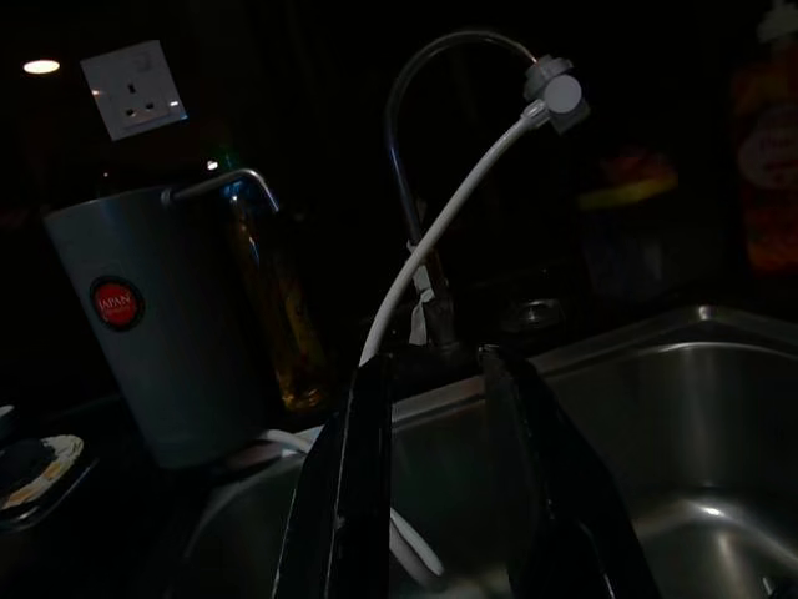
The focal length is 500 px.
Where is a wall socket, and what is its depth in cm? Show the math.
Location: (131, 84)
Endpoints: (119, 49), (148, 129)
Apparent size = sqrt((148 - 119)**2 + (129 - 49)**2) = 85 px
Actual size ~ 8.4 cm
Depth = focal length * actual size / apparent size = 500 * 8.4 / 85 = 49.4 cm
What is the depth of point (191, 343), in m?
0.424
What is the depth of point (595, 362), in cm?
45.4
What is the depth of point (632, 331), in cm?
48.2
